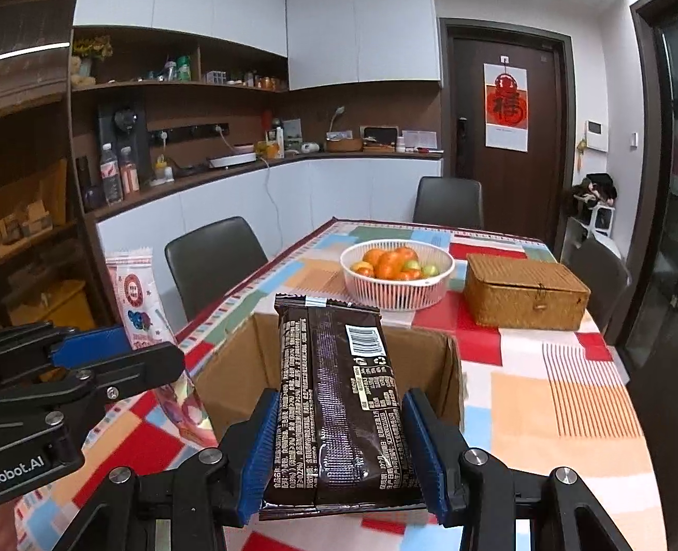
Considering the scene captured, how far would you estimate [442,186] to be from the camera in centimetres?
169.6

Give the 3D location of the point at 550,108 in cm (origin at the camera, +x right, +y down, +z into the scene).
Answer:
(155.4, -130.2, 175.8)

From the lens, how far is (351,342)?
0.145 meters

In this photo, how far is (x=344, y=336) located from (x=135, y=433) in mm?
416

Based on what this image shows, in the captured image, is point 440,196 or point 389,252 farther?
point 440,196

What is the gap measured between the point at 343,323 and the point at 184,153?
1.828 metres

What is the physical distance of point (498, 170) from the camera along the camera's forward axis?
2125 millimetres

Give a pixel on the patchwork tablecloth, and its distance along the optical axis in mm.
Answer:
(571, 399), 370 mm

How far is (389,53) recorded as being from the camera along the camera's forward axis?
1.640m

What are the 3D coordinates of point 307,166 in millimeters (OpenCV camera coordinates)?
(-213, -756, 2113)

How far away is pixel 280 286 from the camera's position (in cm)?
77.0

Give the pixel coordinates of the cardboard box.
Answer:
(245, 367)

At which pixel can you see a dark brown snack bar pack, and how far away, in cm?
(338, 399), 11.4 cm

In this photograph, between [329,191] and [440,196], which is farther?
[329,191]

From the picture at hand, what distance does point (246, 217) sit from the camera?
1.569 metres

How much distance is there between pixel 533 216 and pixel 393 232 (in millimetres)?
1683

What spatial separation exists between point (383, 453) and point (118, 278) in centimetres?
13.2

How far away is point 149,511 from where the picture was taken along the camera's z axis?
2.15 inches

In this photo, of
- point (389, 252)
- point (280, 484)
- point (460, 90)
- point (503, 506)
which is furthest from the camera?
point (460, 90)

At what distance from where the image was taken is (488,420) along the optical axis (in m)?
0.365
